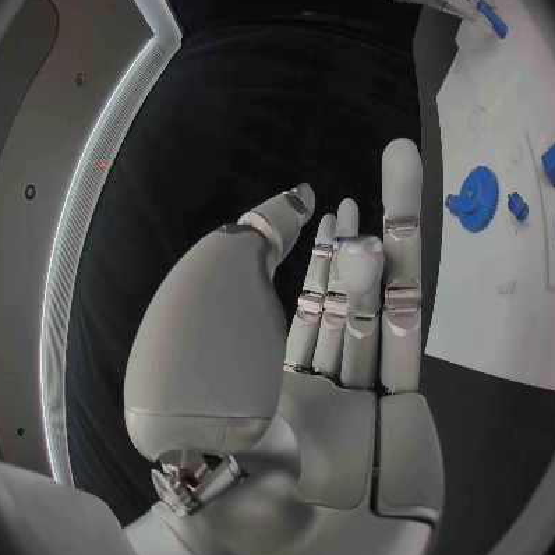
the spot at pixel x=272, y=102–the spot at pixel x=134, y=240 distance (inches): 32.1
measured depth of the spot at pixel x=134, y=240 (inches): 29.7
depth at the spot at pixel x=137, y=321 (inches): 27.2
